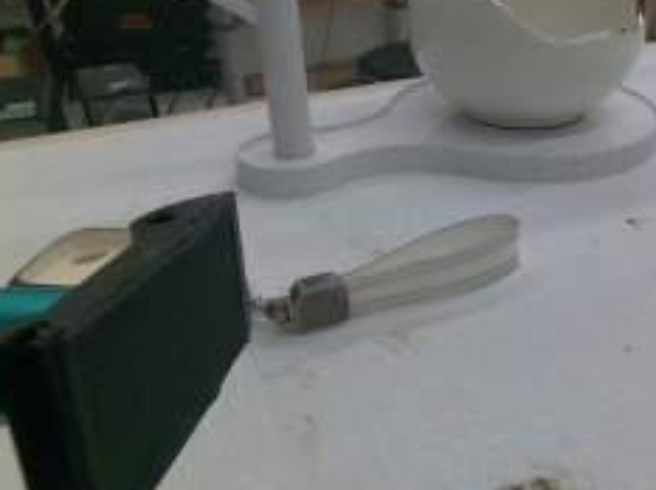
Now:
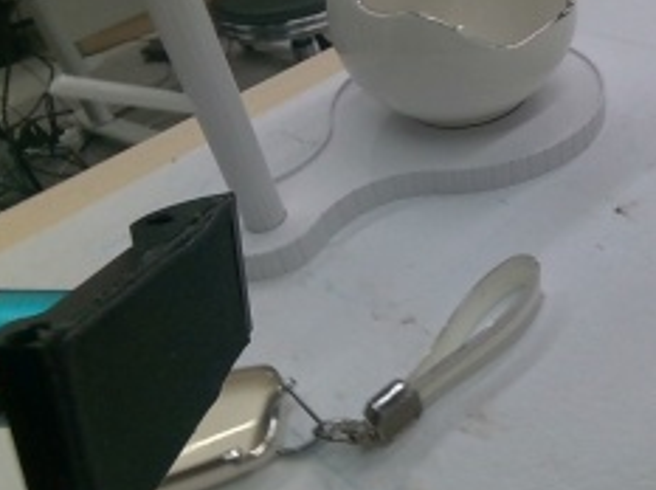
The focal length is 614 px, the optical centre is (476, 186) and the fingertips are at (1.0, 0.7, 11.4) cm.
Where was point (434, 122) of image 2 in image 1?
[481, 119]
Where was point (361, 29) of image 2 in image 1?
[430, 8]
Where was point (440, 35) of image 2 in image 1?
[498, 17]
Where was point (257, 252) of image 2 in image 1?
[272, 167]
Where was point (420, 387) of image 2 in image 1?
[351, 287]
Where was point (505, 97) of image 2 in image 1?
[553, 100]
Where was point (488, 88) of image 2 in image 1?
[536, 85]
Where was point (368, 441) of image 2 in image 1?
[284, 318]
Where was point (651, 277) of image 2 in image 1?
[639, 277]
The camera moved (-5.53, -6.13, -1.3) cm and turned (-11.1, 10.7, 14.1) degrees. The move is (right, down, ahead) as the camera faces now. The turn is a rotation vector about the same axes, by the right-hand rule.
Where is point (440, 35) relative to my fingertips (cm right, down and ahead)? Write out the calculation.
In image 1: (498, 17)
Lens distortion: small
Corrected for the turn = (498, 17) rotated by (11.1, -10.7, -14.1) degrees = (319, -109)
Parallax in y = -109 − 35 = -144 px
Pixels from centre = -109 − 186 = -295 px
Depth = (focal length × move down − pixels from centre × move ahead) ÷ parallax = (614 × (-6.13) − (-295) × (-1.3)) ÷ (-144) = (-3763.82 − 383.5) ÷ (-144) = -4147.32 ÷ (-144) = 28.8 cm
Right of the camera = (x − centre x) × depth ÷ focal length = (440 − 476) × 28.8 ÷ 614 = -1.7 cm
Down from the camera = (y − centre y) × depth ÷ focal length = (35 − 186) × 28.8 ÷ 614 = -7.1 cm
Offset = (right, down, depth) − fingertips = (-1.7, -7.1, 28.8) − (1.0, 0.7, 11.4) = (-2.7, -7.8, 17.4) cm
If I closed now, would that point be between the fingertips? no
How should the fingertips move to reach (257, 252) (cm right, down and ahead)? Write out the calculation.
In image 1: (272, 167)
Lens distortion: small
Corrected for the turn = (272, 167) rotated by (11.1, -10.7, -14.1) degrees = (117, 111)
Parallax in y = 111 − 252 = -141 px
Pixels from centre = 111 − 186 = -75 px
Depth = (focal length × move down − pixels from centre × move ahead) ÷ parallax = (614 × (-6.13) − (-75) × (-1.3)) ÷ (-141) = (-3763.82 − 97.5) ÷ (-141) = -3861.32 ÷ (-141) = 27.4 cm
Right of the camera = (x − centre x) × depth ÷ focal length = (257 − 476) × 27.4 ÷ 614 = -9.8 cm
Down from the camera = (y − centre y) × depth ÷ focal length = (252 − 186) × 27.4 ÷ 614 = 2.9 cm
Offset = (right, down, depth) − fingertips = (-9.8, 2.9, 27.4) − (1.0, 0.7, 11.4) = (-10.8, 2.2, 16.0) cm
If I closed now, would that point be between the fingertips? no
